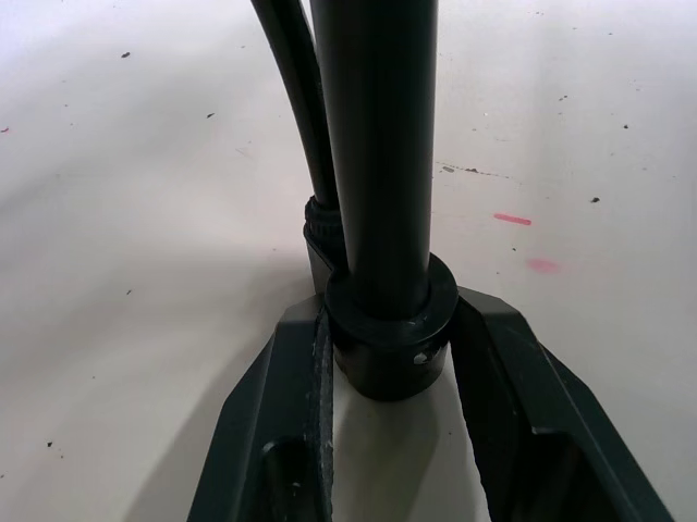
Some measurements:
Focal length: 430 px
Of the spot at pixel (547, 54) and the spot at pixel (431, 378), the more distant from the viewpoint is the spot at pixel (547, 54).
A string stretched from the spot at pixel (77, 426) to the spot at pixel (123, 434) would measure 1.1 cm.
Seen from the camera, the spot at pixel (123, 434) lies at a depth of 9.1 cm.
